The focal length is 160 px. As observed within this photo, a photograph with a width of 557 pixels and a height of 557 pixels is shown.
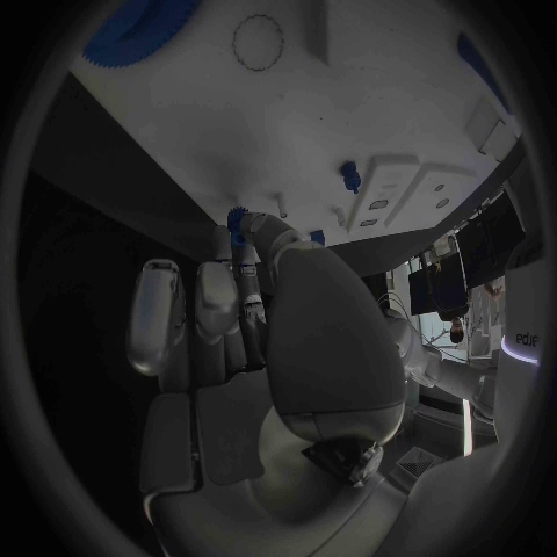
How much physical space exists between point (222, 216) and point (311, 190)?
0.094m

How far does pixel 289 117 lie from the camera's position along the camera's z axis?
3.01 inches

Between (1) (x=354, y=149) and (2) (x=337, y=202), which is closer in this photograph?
(1) (x=354, y=149)

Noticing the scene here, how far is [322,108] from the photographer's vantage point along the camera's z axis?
0.070m

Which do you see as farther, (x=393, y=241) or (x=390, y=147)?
(x=393, y=241)

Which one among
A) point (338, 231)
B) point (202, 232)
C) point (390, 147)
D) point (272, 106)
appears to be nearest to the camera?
point (272, 106)

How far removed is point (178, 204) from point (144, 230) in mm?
68

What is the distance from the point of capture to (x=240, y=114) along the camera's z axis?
71 millimetres

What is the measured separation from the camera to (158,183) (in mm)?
102

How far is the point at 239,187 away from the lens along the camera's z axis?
4.90 inches

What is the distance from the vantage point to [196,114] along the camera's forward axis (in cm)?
6.4

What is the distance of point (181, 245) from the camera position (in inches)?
7.94

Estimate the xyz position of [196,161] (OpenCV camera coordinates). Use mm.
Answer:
(-56, -67, 93)

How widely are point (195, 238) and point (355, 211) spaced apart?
0.677 ft

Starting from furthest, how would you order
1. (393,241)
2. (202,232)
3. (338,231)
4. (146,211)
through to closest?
1. (393,241)
2. (338,231)
3. (202,232)
4. (146,211)

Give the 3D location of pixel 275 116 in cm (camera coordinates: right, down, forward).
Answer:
(0.0, -7.8, 7.5)

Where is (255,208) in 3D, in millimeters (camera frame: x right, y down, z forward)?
(-19, -57, 154)

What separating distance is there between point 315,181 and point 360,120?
6.0cm

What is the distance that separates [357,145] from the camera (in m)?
0.093

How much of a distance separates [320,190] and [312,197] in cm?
1.1

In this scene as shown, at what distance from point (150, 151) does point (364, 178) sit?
0.178 metres

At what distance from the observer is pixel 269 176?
0.393 ft

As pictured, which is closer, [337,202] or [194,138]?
[194,138]
